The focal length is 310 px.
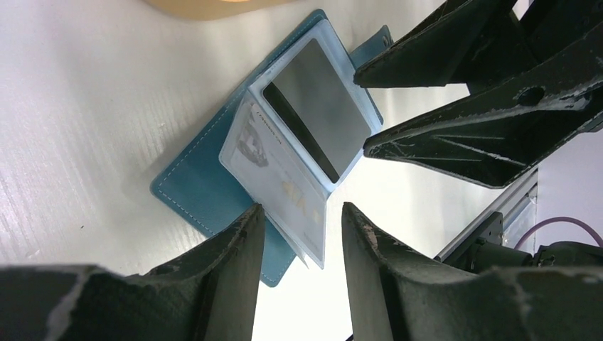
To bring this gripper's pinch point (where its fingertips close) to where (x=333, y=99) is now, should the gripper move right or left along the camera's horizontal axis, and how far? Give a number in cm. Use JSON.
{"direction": "right", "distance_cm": 2.1}

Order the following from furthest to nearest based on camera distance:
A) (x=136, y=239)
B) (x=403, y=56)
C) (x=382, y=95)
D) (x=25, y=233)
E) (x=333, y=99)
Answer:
(x=382, y=95), (x=333, y=99), (x=403, y=56), (x=136, y=239), (x=25, y=233)

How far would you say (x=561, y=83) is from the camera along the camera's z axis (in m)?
0.114

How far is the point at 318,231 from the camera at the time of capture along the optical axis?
19.2 cm

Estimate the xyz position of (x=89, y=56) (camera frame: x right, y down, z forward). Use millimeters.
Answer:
(-94, -50, 132)

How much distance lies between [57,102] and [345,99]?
162 mm

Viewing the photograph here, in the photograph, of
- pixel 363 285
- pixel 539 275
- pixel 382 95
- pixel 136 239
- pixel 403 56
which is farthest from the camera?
pixel 382 95

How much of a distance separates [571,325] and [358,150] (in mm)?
206

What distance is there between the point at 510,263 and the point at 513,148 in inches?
11.02

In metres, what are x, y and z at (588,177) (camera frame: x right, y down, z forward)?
(0.501, 0.010, 0.540)

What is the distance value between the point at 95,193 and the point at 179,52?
7.9 cm

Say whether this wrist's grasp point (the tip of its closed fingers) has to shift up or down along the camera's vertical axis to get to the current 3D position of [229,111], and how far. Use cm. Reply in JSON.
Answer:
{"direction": "up", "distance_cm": 5.2}

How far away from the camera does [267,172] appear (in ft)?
0.557

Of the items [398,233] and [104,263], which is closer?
[104,263]

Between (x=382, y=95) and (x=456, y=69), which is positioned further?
(x=382, y=95)

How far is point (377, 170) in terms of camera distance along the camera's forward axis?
269 millimetres

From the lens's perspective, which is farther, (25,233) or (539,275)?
(25,233)

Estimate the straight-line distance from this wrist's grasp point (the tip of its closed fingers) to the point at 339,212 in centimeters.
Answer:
10.1

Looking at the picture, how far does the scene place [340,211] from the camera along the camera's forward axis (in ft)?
0.806

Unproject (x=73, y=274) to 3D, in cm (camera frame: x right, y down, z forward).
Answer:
(-2.5, 1.1, 3.3)

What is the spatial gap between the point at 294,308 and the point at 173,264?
0.169 m

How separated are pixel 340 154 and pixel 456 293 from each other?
0.597 ft

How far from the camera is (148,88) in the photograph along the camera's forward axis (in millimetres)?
148

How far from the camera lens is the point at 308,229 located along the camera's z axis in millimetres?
183

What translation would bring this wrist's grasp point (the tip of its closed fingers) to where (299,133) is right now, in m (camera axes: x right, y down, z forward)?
(-0.003, -0.043, 0.044)

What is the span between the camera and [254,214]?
12.3 cm

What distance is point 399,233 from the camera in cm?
30.4
